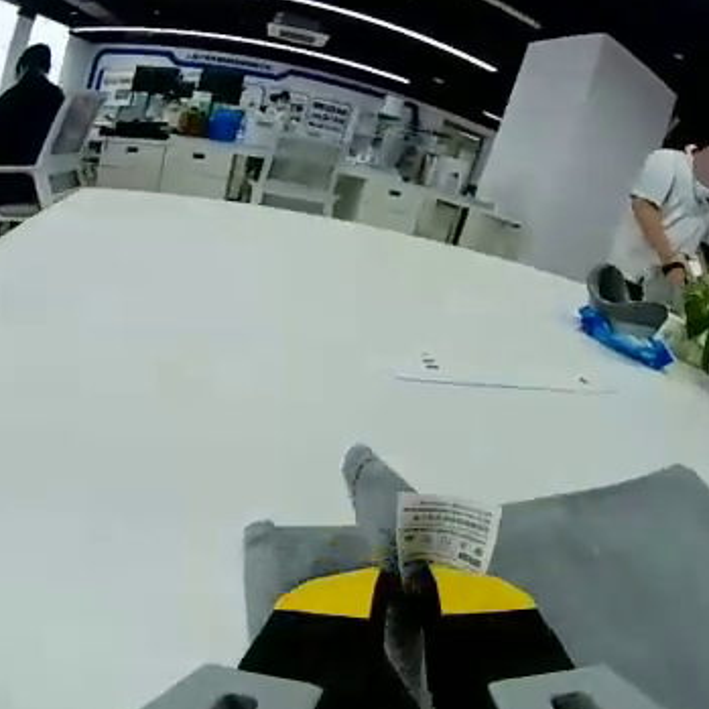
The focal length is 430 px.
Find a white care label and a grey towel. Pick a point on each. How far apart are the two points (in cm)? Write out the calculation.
White care label: pixel (447, 533), depth ≈ 12.1 cm
Grey towel: pixel (683, 590), depth ≈ 20.9 cm
Gap across the image ≈ 18.0 cm
Depth gap = 20.9 - 12.1 = 8.8 cm
Total distance = sqrt(gap across the image^2 + depth gap^2) = sqrt(18.0^2 + 8.8^2) = 20.0 cm
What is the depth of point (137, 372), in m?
0.232
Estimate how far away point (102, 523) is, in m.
0.139
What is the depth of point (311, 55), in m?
4.927
